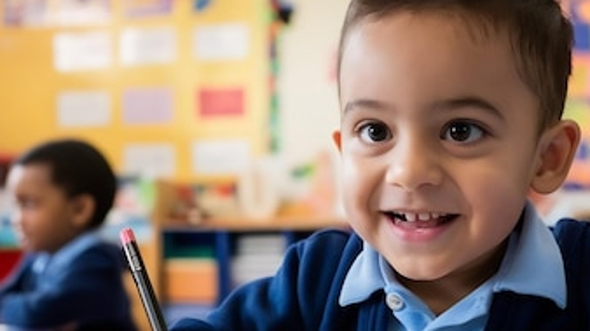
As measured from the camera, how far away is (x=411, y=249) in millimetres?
807

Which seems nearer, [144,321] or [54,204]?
[54,204]

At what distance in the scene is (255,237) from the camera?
4.04 m

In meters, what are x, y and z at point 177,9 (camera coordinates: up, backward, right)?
(0.70, -4.57, -0.53)

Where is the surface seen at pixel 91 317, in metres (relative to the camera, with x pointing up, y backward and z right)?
(-0.35, -2.28, -0.47)

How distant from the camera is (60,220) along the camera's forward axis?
104 inches

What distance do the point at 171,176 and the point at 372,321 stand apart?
12.2 ft

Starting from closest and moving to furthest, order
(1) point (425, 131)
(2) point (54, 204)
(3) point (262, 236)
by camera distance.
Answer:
(1) point (425, 131), (2) point (54, 204), (3) point (262, 236)

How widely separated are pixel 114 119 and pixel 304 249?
3779mm

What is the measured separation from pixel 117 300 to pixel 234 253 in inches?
66.1

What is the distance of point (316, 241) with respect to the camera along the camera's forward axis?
3.09 ft

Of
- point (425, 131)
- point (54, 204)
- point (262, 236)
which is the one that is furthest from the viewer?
point (262, 236)

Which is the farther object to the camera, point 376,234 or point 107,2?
point 107,2

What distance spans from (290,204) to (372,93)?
3609 mm

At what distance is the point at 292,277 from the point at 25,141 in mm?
3944

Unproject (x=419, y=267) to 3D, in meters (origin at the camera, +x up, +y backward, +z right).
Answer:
(-0.08, -0.81, 0.10)

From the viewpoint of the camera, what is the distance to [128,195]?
4.41m

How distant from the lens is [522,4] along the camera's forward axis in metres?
0.82

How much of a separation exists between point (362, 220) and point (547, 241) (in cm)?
17

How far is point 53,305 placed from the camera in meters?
2.22

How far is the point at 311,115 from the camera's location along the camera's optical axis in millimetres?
4396

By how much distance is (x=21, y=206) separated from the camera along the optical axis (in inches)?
104
